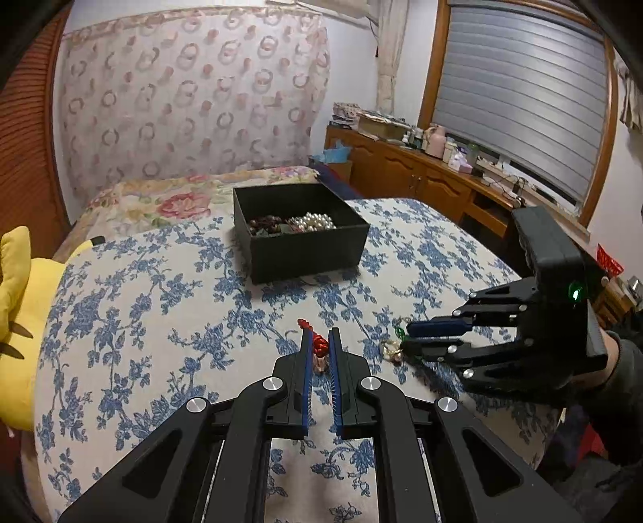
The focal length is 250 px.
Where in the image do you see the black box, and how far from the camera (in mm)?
(299, 237), 230 mm

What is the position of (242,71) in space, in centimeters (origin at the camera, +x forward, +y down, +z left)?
(139.5, -159.7, 61.8)

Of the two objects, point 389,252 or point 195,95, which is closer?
point 389,252

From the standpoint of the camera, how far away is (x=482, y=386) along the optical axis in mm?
127

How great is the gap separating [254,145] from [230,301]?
2.058 metres

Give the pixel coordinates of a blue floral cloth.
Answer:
[161,306]

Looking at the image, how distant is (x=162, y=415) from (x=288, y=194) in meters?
0.298

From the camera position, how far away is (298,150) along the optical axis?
6.824 feet

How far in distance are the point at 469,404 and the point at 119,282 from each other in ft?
1.241

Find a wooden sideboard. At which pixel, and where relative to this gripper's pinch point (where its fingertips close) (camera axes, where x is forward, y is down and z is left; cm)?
(422, 177), offset (128.1, -65.4, -65.2)

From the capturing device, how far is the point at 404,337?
0.215 m

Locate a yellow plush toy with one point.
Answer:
(20, 314)

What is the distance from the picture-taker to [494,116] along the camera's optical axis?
1164 millimetres

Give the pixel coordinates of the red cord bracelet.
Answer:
[320,345]

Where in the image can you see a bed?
(169, 197)

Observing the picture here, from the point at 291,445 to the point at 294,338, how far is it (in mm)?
92

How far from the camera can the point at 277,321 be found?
21.6cm

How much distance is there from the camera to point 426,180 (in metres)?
1.389

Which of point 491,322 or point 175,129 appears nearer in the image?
point 491,322

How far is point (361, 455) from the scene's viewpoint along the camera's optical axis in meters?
0.135

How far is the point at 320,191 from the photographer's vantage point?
1.122ft

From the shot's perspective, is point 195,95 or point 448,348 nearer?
point 448,348

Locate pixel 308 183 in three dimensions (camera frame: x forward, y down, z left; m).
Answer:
(0.332, -0.127, 0.018)
